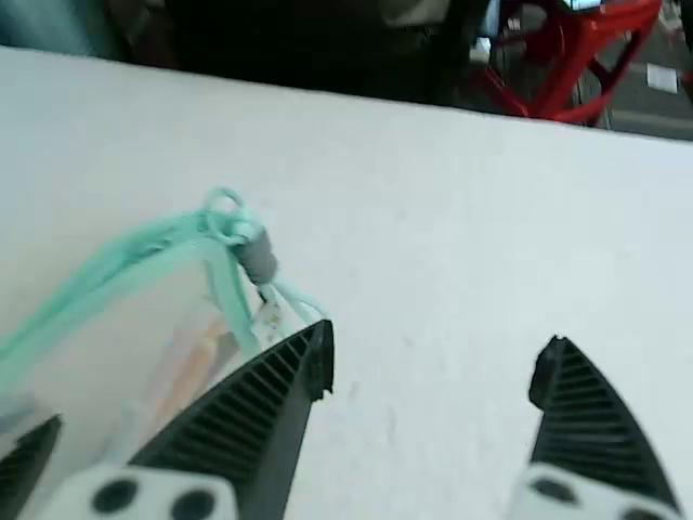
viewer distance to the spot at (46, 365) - 0.354 m.
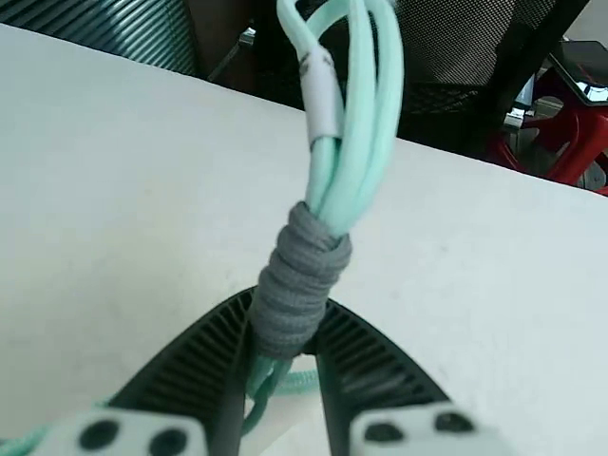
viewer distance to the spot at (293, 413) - 0.320 m.
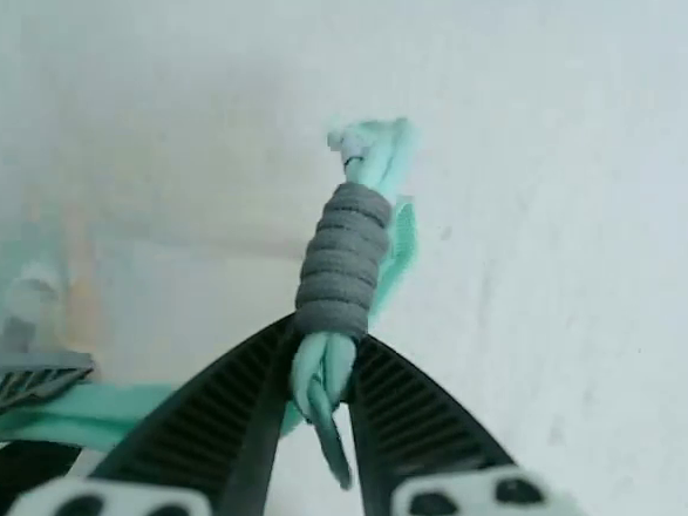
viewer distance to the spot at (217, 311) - 0.310 m.
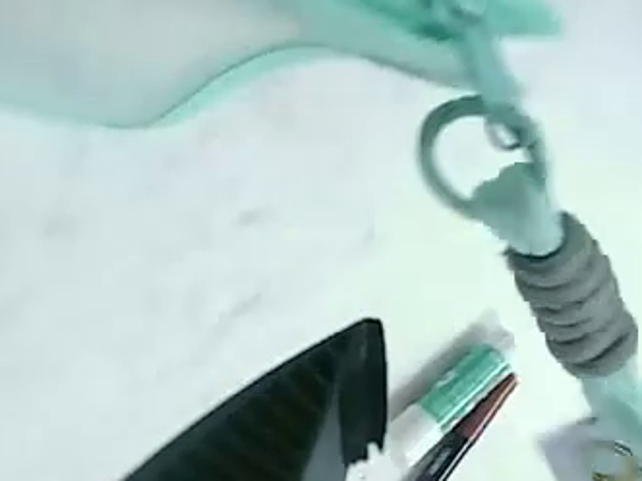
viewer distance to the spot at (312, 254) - 0.365 m.
